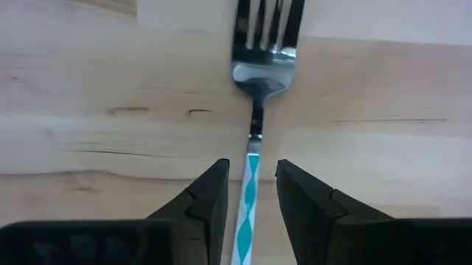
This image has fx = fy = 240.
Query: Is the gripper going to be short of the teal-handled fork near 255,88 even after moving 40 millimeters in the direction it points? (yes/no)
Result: No
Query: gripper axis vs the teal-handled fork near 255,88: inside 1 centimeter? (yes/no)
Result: No
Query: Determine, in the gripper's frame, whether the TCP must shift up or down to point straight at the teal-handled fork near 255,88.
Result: Up
